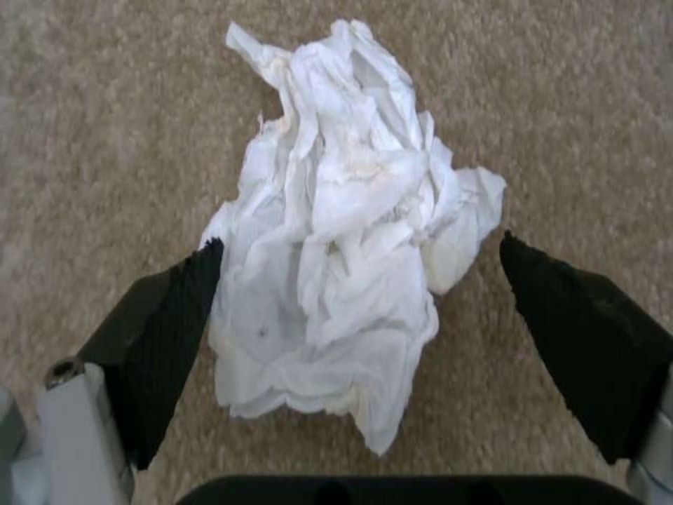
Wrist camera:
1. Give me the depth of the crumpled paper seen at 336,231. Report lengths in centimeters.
The z-distance from the camera to the crumpled paper seen at 336,231 is 11.2 centimeters.
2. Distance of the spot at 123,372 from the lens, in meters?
The distance between the lens and the spot at 123,372 is 0.068 meters.
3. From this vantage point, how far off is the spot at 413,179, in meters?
Measured from the camera, the spot at 413,179 is 0.113 meters away.
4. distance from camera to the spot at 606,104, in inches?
In this image, the depth of the spot at 606,104 is roughly 5.5 inches.
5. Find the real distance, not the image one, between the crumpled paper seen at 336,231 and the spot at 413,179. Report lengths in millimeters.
The Euclidean distance from the crumpled paper seen at 336,231 to the spot at 413,179 measures 28 millimeters.
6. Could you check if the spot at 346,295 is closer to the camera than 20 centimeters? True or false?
True.
